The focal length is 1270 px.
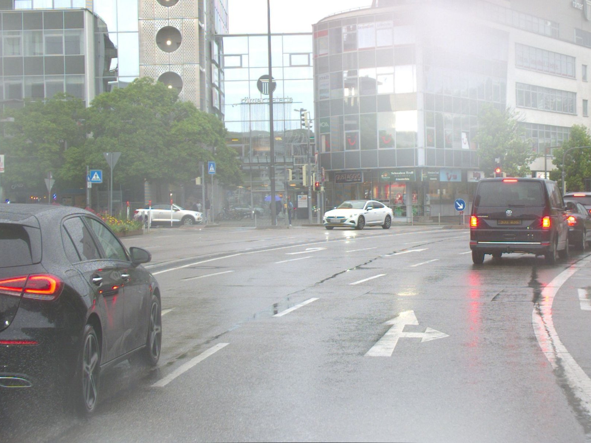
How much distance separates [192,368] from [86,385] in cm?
280

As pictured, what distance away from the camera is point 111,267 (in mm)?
7559

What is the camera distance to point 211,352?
1180cm

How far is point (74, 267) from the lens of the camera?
25.0ft

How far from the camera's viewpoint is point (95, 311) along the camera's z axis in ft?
26.5

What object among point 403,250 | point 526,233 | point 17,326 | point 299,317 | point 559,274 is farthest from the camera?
point 403,250

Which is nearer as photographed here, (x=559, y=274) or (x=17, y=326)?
(x=17, y=326)

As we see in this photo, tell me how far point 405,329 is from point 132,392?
5038 millimetres

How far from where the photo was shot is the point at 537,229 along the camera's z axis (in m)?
27.5

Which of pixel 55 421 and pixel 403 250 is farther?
pixel 403 250

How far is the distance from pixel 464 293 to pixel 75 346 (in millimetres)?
11370

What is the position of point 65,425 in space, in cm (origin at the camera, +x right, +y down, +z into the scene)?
(-137, 120, 753)

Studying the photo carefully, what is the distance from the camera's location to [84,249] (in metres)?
7.60

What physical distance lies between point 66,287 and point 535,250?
24392 millimetres

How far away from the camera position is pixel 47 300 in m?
7.68

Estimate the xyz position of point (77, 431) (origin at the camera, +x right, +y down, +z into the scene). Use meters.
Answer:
(-1.34, 1.29, 7.80)

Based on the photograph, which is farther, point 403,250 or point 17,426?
point 403,250

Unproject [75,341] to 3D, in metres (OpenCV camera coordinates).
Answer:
(-1.34, 0.73, 7.71)

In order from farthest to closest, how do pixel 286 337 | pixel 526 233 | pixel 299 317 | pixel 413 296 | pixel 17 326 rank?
1. pixel 526 233
2. pixel 413 296
3. pixel 299 317
4. pixel 286 337
5. pixel 17 326

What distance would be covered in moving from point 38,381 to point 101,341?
437mm

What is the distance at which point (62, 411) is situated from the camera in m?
7.52

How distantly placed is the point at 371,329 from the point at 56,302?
6606 millimetres

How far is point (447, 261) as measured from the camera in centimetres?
2653
